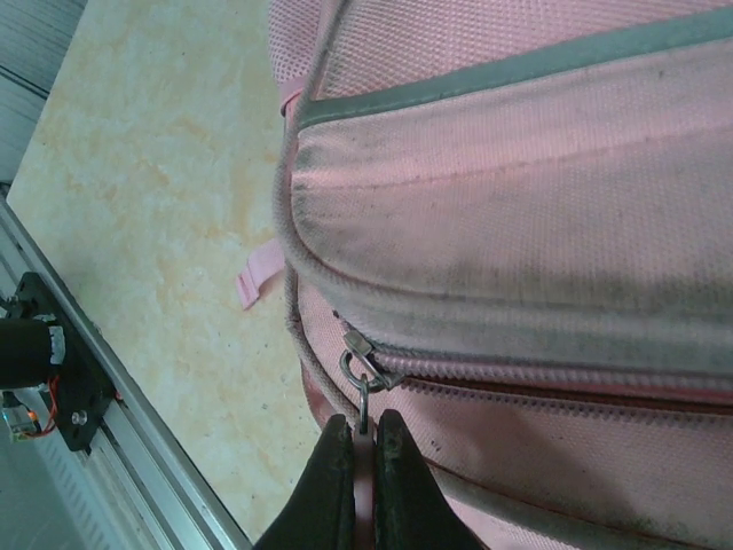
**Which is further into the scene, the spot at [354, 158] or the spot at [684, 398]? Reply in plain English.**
The spot at [354, 158] is further away.

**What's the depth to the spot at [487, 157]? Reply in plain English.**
It's roughly 0.123 metres from the lens.

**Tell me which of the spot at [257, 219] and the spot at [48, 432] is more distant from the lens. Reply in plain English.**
The spot at [48, 432] is farther.

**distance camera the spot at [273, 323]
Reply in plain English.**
Its depth is about 0.294 metres.

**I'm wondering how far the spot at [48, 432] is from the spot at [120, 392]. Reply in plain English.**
approx 0.094 metres

